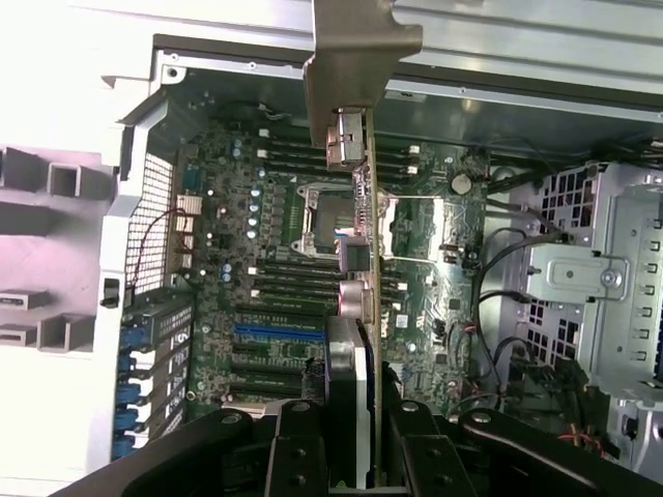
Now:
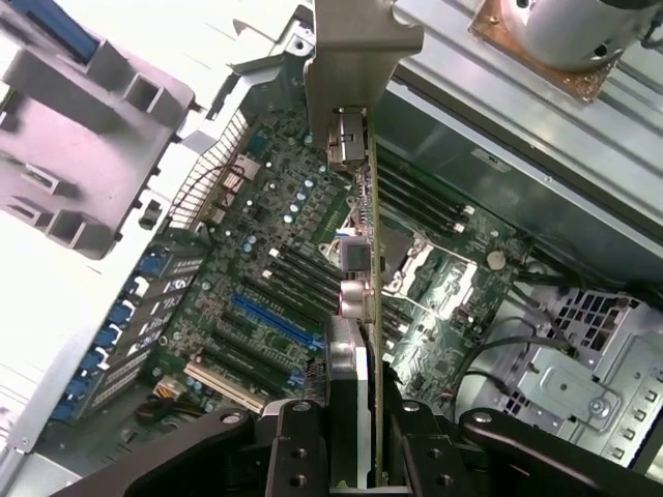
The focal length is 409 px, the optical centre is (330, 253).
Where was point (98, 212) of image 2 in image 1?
[78, 307]
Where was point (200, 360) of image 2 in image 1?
[232, 398]
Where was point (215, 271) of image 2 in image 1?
[209, 312]
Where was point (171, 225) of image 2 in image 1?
[139, 291]
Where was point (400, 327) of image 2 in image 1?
[399, 286]
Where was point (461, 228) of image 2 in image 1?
[415, 169]
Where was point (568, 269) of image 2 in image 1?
[532, 161]
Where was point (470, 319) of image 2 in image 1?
[461, 249]
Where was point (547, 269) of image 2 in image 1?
[514, 170]
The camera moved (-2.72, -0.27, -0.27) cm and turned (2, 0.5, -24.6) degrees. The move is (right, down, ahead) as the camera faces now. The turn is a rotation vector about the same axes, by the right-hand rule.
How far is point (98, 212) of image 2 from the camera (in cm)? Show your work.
In image 1: (78, 307)
Lens distortion: small
Corrected for the turn = (78, 307) rotated by (-2, -0.5, 24.6) degrees = (70, 210)
Parallax in x = 70 - 98 = -28 px
Pixels from centre = 70 - 330 = -260 px
Depth = (focal length * move right - pixels from centre * move ahead) / parallax = (409 * (-2.72) - (-260) * (-0.27)) / (-28) = (-1112.48 - 70.2) / (-28) = -1182.68 / (-28) = 42.2 cm
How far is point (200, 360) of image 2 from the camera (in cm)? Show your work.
In image 1: (232, 398)
Lens distortion: small
Corrected for the turn = (232, 398) rotated by (-2, -0.5, 24.6) degrees = (172, 358)
Parallax in x = 172 - 200 = -28 px
Pixels from centre = 172 - 330 = -158 px
Depth = (focal length * move right - pixels from centre * move ahead) / parallax = (409 * (-2.72) - (-158) * (-0.27)) / (-28) = (-1112.48 - 42.66) / (-28) = -1155.14 / (-28) = 41.3 cm
